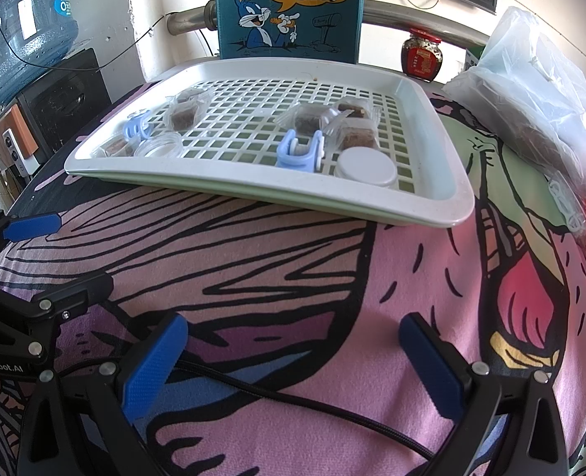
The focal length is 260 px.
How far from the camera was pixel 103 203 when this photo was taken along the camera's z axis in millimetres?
165

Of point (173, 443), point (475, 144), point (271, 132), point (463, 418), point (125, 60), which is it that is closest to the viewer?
point (463, 418)

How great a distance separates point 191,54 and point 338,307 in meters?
0.702

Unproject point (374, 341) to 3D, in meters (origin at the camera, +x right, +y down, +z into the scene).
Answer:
(0.038, 0.047, 0.106)

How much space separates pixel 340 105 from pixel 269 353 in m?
0.185

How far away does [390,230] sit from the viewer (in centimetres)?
14.5

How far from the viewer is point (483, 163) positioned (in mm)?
194

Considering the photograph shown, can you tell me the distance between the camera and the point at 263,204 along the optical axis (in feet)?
0.520

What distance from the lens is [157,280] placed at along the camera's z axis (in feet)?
0.412

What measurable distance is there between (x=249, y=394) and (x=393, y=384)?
2.48 inches

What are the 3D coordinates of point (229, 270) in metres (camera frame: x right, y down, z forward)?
(-0.033, 0.017, 0.130)

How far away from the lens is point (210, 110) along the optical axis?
0.226 meters

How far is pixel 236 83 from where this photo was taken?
276mm

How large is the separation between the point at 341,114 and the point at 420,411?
0.627 ft

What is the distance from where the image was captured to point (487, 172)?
18.6cm

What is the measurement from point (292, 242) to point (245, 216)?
0.034m

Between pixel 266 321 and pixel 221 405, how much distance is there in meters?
0.045

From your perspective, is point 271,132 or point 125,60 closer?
point 271,132

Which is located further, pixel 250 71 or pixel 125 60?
pixel 125 60

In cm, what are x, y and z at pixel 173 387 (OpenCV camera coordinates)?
(-5.4, 6.8, 9.2)

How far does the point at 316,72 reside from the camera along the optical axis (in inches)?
10.57

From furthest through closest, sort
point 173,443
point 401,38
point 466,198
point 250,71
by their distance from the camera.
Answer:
point 401,38
point 250,71
point 466,198
point 173,443

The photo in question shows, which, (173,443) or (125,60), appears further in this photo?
(125,60)
